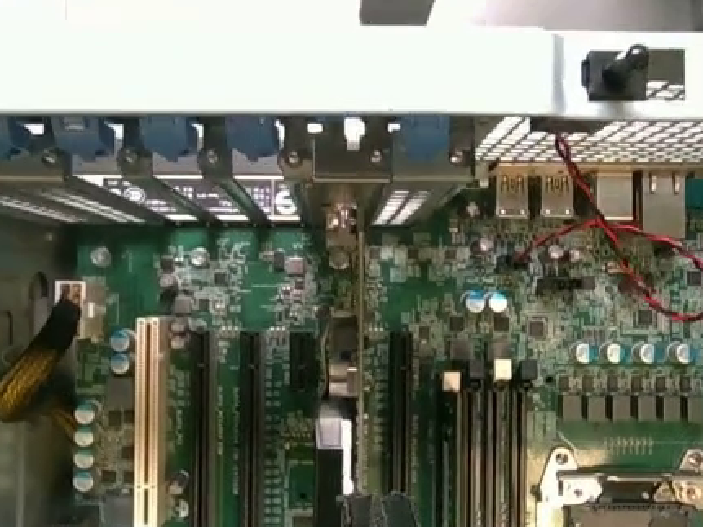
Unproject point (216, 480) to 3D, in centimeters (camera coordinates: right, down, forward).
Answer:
(-5.6, 9.0, 26.3)

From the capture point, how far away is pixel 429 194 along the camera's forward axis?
183 millimetres

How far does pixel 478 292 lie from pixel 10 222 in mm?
182

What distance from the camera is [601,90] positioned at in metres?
0.122

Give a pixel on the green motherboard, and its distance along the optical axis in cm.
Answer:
[574, 301], 27.2 cm

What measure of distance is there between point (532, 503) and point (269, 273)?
0.478 feet

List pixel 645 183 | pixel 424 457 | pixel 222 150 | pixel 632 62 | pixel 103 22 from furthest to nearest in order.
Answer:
pixel 103 22 → pixel 424 457 → pixel 645 183 → pixel 222 150 → pixel 632 62

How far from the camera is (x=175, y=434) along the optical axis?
0.264 m

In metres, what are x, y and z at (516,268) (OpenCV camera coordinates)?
(0.066, 0.002, 0.259)

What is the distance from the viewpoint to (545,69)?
0.122 metres

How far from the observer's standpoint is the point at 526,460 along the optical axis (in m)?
0.267

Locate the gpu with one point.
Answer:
[338, 367]

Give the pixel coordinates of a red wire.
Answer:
(640,260)

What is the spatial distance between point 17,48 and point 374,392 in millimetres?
192

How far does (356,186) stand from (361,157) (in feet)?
0.036

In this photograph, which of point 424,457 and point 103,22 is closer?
point 424,457

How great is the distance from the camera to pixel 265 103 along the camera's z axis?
0.396 feet

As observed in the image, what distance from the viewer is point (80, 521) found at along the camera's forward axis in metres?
0.242

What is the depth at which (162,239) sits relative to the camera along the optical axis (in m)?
0.268

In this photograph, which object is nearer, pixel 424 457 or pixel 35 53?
pixel 35 53
